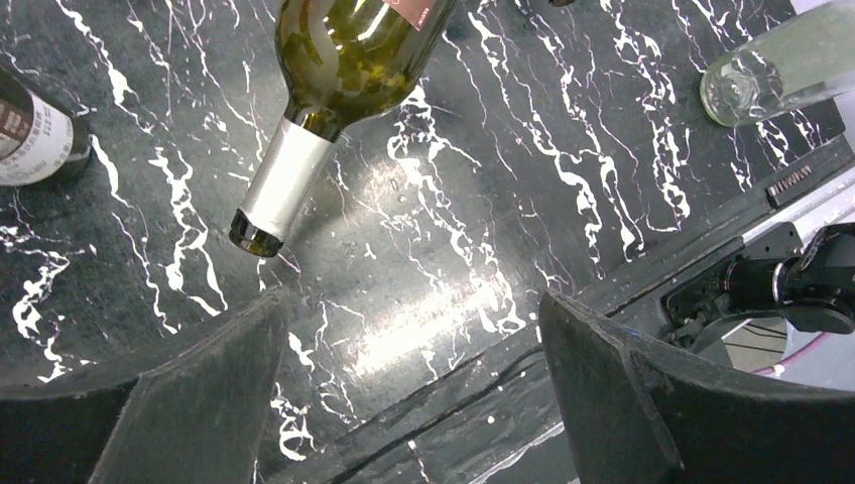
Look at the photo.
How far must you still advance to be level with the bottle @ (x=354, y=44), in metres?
About 0.106 m.

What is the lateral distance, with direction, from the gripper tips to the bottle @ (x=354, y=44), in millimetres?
Estimate: 26 mm left.

